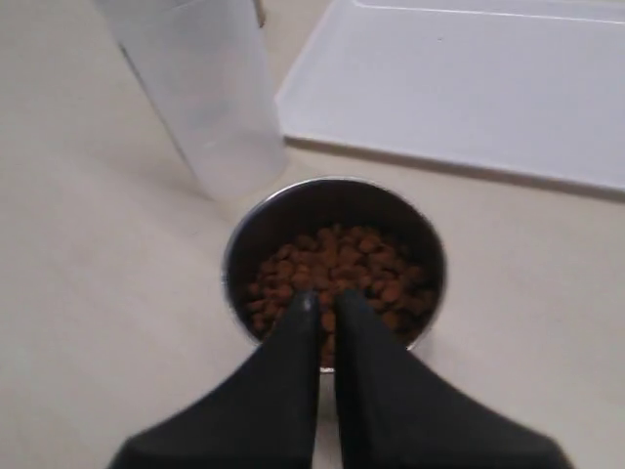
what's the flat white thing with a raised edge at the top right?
it looks like a white tray.
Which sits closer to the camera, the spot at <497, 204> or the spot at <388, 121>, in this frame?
The spot at <497, 204>.
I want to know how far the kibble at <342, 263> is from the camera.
Around 20.4 centimetres.
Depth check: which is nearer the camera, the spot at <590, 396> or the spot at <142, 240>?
The spot at <590, 396>.
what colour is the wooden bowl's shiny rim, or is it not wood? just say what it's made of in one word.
metal
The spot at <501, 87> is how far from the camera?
Around 34.7 centimetres.
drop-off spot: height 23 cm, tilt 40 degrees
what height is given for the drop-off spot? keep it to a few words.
23 cm
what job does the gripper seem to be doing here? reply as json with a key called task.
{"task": "handling a bowl of brown pellets, maybe to pour them out or move them"}
